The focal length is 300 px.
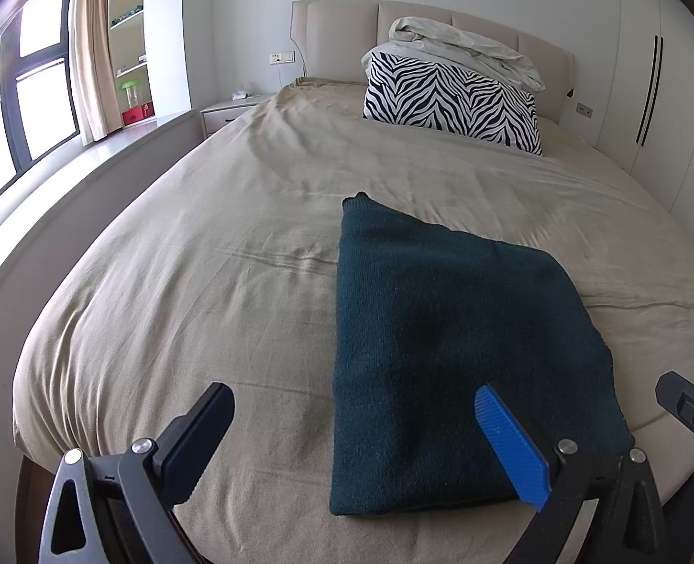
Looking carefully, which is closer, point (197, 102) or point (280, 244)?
point (280, 244)

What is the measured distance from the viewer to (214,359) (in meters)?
0.222

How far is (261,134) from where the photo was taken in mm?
631

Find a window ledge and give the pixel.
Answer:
[66, 177]

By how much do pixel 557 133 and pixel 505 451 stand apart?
1669mm

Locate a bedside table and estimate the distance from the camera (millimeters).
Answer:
[228, 112], 1450 millimeters

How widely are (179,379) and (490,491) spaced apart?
0.249 m

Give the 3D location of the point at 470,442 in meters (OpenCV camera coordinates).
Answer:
(0.077, 0.099, 0.151)

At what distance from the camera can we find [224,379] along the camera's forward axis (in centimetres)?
21.0

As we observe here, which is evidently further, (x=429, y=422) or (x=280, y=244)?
(x=280, y=244)

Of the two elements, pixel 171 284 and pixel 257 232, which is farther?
pixel 257 232

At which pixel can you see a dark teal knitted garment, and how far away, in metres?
(454,349), 0.196 metres

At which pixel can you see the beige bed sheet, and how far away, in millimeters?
(209,278), 282 millimeters

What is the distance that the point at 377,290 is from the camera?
230 mm

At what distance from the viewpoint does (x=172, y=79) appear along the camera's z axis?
1.259 meters

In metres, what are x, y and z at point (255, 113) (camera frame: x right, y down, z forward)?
(-0.313, -0.579, 0.851)

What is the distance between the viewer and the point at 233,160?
507 millimetres

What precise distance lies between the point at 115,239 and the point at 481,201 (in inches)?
23.11

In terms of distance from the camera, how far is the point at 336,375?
0.653 feet

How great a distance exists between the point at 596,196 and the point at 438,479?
805 mm

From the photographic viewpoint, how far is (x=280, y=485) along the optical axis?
0.519 feet
